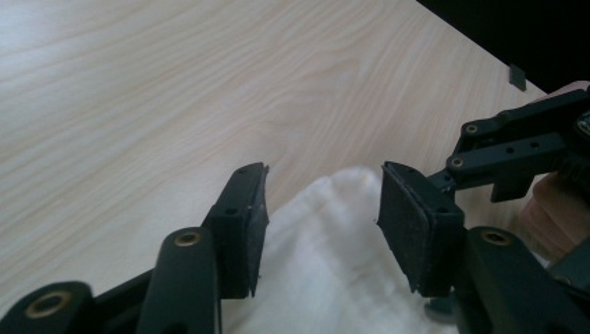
Q1. From the camera, how far is the spot at 267,16?
A1. The depth is 24.7cm.

Q2. Estimate how far the spot at 11,121 lies from the spot at 548,160 in the physical scene.
A2. roughly 24.8cm

Q3. Please compute the straight-line distance between the spot at 373,117 and the spot at 66,25.
A3. Close to 20.4cm.

Q4. For this image, determine the depth of the spot at 280,187.
A4. The spot at 280,187 sits about 16.9cm away.

Q5. Which of these is closer to the viewer: the spot at 160,273 or the spot at 66,25?
A5. The spot at 160,273.

Q6. Along the viewing direction, how far away is the spot at 11,121?
A6. Roughly 13.8cm.

Q7. Could you tell me how far apart the spot at 280,187 and the spot at 160,273 really are?
A7. approx 11.3cm

Q8. So how far away from us is the spot at 373,117 in this picture?
A8. Roughly 22.6cm from the viewpoint.

